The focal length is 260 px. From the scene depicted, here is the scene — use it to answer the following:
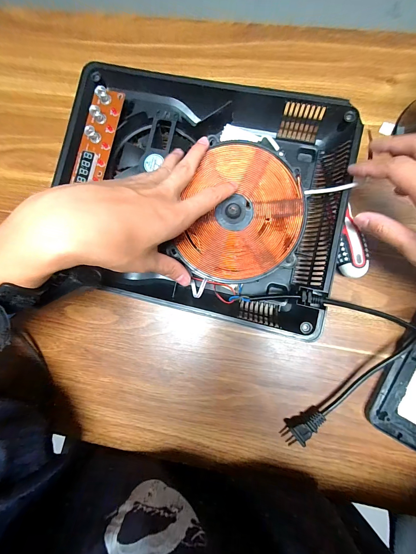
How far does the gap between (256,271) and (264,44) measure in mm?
327

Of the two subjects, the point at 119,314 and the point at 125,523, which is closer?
the point at 125,523

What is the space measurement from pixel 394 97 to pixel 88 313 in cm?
50.3

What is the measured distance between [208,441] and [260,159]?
34.7cm

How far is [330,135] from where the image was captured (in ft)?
1.071

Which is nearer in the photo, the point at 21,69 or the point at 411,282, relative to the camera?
the point at 411,282

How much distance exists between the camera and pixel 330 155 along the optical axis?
0.331m

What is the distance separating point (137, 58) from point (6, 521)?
0.538 meters

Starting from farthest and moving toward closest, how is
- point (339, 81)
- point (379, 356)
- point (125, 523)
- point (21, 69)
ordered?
point (21, 69) → point (339, 81) → point (379, 356) → point (125, 523)

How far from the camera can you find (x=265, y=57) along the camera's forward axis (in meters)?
0.366

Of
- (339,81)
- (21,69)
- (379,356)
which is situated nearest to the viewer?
(379,356)

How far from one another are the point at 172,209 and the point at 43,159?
288 mm

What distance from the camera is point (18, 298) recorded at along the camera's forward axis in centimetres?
19.3

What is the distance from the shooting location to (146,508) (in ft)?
0.764

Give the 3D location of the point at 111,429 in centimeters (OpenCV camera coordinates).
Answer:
(-12.6, 20.0, 34.2)

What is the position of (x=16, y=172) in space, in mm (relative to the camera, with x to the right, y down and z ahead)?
(-280, -153, 382)

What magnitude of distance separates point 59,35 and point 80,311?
0.421 meters

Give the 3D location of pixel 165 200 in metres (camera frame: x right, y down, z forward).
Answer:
(-0.037, -0.067, 0.228)

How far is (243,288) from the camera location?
32.7cm

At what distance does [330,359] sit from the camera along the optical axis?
322 mm

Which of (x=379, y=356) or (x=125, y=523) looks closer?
(x=125, y=523)

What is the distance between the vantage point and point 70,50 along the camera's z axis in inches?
15.45

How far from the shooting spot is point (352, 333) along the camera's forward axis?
324 mm
